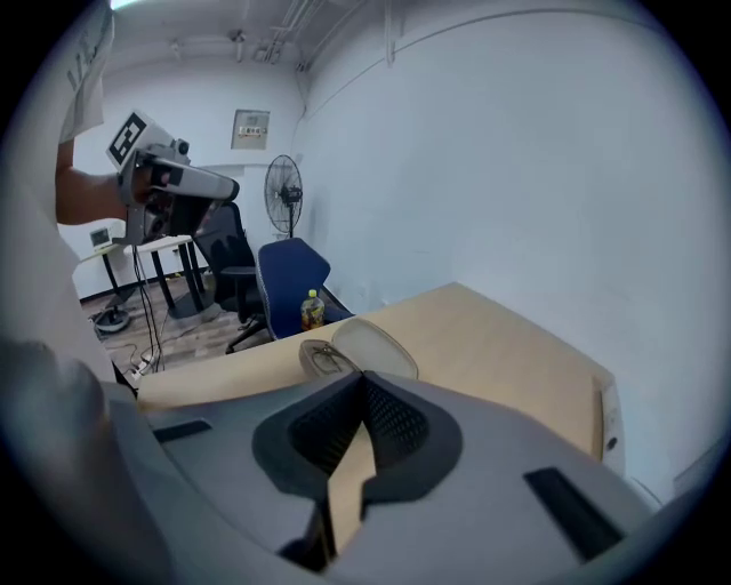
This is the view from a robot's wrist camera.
- distant one of the floor fan seen at 282,194, the case seen at 370,346: The floor fan
- camera range to the spot at pixel 505,379: 0.266 meters
- the spot at pixel 312,143 rearward offset from the spot at pixel 487,307: 1.216 meters
- depth at the spot at pixel 234,149: 1.659 meters
- the spot at pixel 501,277 z-depth: 0.560 meters
